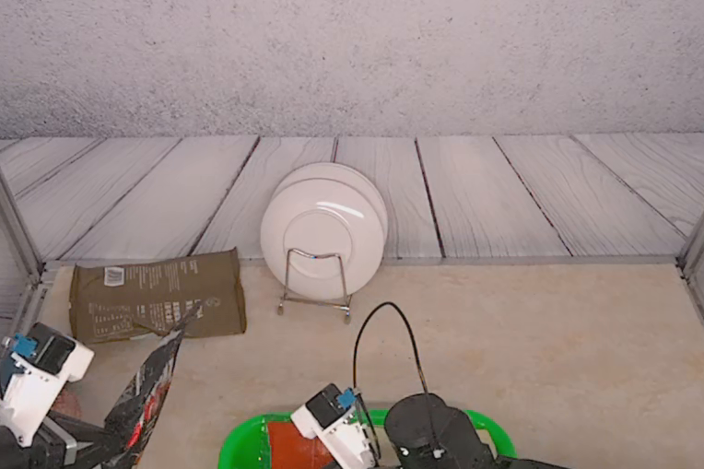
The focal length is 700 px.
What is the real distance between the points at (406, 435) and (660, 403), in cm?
65.7
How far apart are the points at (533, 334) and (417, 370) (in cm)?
67.3
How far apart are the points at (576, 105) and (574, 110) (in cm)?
0.7
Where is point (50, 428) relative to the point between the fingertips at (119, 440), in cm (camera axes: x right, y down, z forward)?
-3.2, -2.5, -8.3
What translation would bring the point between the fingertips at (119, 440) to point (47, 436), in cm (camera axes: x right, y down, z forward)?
-2.8, -2.1, -9.7
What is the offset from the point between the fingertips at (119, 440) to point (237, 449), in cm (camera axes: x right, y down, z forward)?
7.8, 5.6, 24.7
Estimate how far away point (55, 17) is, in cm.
93.6
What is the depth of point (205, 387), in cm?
107.0
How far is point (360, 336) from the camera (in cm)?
63.8
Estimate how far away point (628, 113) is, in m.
1.05
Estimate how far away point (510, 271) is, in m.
1.22
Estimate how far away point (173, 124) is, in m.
1.06
